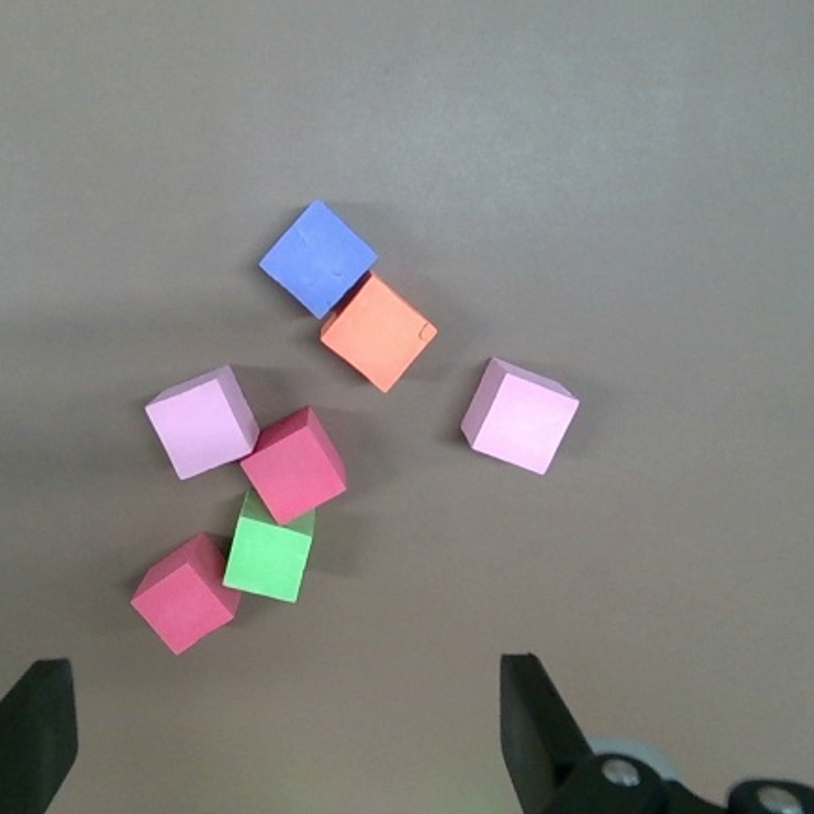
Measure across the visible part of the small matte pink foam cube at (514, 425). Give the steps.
True size ≈ 6.7 cm
Edge pixels: (501, 457), (537, 375)
Apparent size = sqrt((537 - 501)^2 + (457 - 375)^2) = 90 px
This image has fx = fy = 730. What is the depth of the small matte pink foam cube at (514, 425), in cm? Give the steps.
Depth = focal length * true size / apparent size = 730 * 6.7 / 90 = 54.3 cm
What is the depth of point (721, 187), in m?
0.545
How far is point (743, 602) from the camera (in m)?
0.625
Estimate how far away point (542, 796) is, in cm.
11.9
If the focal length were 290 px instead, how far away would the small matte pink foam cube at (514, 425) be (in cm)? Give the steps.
Depth = focal length * true size / apparent size = 290 * 6.7 / 90 = 21.6 cm
